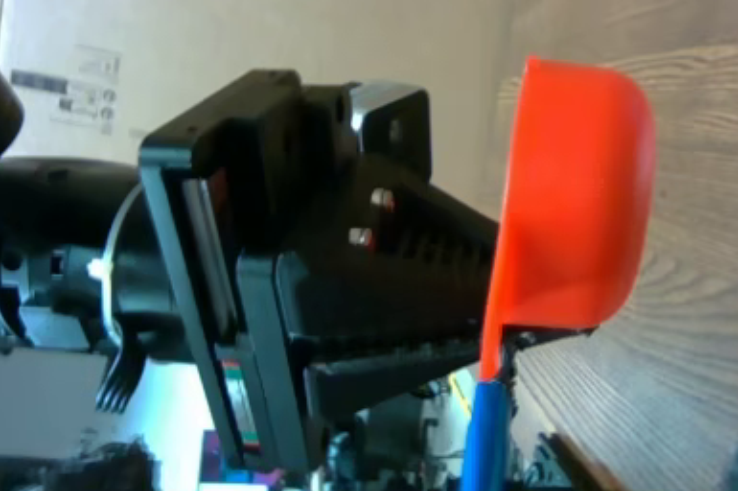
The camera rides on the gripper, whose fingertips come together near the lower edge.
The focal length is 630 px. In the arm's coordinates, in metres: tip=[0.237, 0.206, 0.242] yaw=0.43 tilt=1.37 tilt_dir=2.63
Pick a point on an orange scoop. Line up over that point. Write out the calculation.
Orange scoop: pixel (583, 158)
Where the gripper would land: right of the image
Offset right in the image ≈ 0.008 m, ignoring height (the point only appears left of the landing spot because of the viewpoint)
Offset up in the image ≈ 0.060 m
Image right, in the arm's axes = (cos(yaw), sin(yaw)) = (cos(0.43), sin(0.43)) = (0.909, 0.417)
Image up, in the arm's axes = (-sin(yaw), cos(yaw)) = (-0.417, 0.909)
Move = offset right × image right + offset up × image up = 0.008 × (0.909, 0.417) + 0.060 × (-0.417, 0.909) = (-0.018, 0.058) m
Target = tip + move = (0.237, 0.206) + (-0.018, 0.058) = (0.219, 0.264) m
Length of the move = √((-0.018)² + 0.058²) = 0.061 m
Already lined up (within 0.02 m)? 0.061 ≥ 0.02, so no
